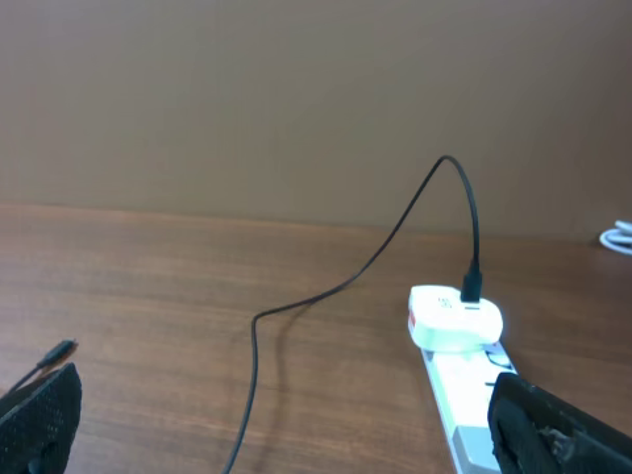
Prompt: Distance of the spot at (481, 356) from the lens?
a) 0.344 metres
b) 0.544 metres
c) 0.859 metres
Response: a) 0.344 metres

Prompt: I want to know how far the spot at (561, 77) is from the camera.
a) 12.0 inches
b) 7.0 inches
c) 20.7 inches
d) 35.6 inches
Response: c) 20.7 inches

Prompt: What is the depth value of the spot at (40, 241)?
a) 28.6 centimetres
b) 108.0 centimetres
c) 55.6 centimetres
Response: c) 55.6 centimetres

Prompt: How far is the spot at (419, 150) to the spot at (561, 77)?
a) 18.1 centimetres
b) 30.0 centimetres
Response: a) 18.1 centimetres

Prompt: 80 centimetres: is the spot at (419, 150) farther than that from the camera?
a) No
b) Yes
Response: a) No

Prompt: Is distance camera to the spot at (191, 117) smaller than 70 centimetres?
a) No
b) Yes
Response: b) Yes

